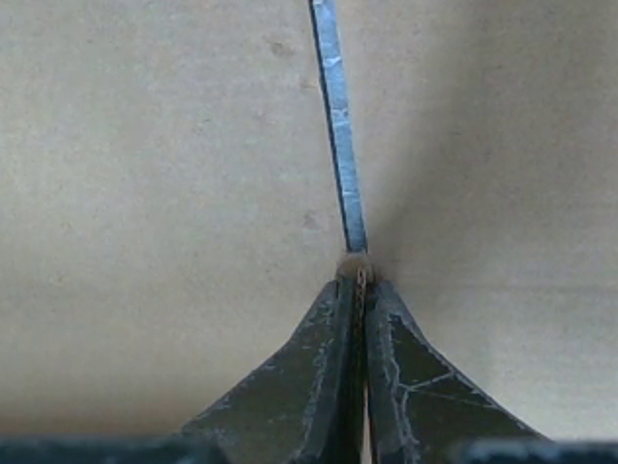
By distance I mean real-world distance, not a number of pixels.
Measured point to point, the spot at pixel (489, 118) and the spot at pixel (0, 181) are 4.0 inches apart.
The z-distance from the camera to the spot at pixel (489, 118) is 5.3 inches.
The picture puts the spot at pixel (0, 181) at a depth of 6.5 inches.
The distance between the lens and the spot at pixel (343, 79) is 5.3 inches.
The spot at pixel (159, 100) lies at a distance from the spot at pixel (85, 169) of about 1.0 inches.
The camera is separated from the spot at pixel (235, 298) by 6.7 inches.
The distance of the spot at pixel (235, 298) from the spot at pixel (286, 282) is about 0.5 inches.
